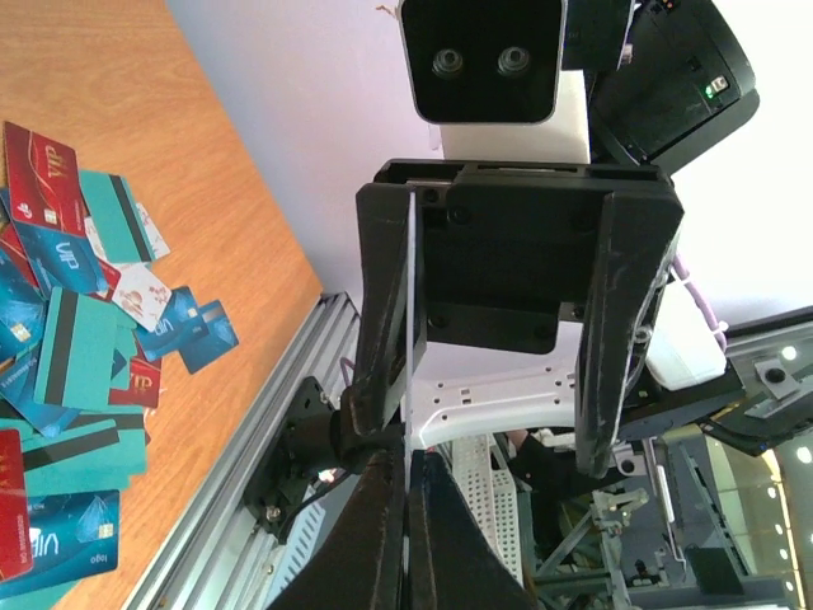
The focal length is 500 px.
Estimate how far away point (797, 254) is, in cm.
67.7
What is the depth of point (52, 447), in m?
0.331
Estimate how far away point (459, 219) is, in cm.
16.5
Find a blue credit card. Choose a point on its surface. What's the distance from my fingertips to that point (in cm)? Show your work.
Where the fingertips would meet: pixel (405, 477), depth ~ 9.5 cm
Blue credit card: pixel (74, 526), depth ~ 32.8 cm
Forward = object depth - fingertip depth = 32.8 - 9.5 = 23.3 cm
Right of the fingertips ~ -21.9 cm
Down from the fingertips ~ 11.6 cm
Distance = sqrt(forward**2 + right**2 + down**2) = sqrt(23.3**2 + (-21.9)**2 + 11.6**2) = 34.0 cm
